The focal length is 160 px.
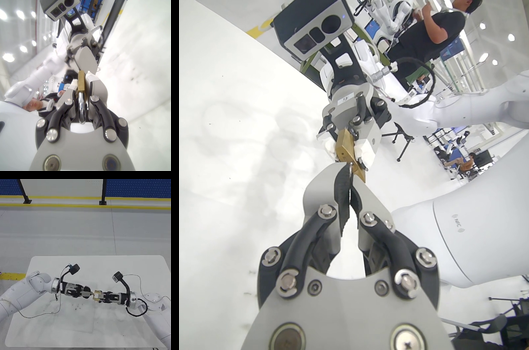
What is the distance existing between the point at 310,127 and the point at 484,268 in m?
0.51

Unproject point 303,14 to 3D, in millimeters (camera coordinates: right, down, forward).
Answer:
(-42, -133, 123)

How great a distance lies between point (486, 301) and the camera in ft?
7.75

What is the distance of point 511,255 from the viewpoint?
0.863ft

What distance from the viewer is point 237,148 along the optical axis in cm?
25.8

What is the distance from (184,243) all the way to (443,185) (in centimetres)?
495.5

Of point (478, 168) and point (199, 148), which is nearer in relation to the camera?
point (199, 148)

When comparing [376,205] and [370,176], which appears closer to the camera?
[376,205]

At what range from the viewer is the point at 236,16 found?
1.52 metres

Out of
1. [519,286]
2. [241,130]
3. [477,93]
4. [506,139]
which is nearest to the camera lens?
[241,130]

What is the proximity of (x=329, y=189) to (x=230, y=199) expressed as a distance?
0.659 feet

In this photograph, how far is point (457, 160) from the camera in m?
4.93

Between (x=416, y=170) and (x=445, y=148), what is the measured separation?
2684mm

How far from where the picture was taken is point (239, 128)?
11.00 inches

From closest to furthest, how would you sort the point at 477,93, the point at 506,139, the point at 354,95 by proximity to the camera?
the point at 354,95
the point at 477,93
the point at 506,139

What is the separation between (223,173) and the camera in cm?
22.5

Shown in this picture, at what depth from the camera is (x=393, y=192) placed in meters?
2.12

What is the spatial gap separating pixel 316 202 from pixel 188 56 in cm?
42.0

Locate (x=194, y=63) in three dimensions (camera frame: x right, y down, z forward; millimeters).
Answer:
(-302, -213, 268)

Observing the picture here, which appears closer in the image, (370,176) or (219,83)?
(219,83)

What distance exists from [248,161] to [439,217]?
0.41m

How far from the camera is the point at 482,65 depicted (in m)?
4.44

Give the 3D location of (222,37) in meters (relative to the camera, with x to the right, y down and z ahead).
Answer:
(-0.323, -0.341, 0.352)
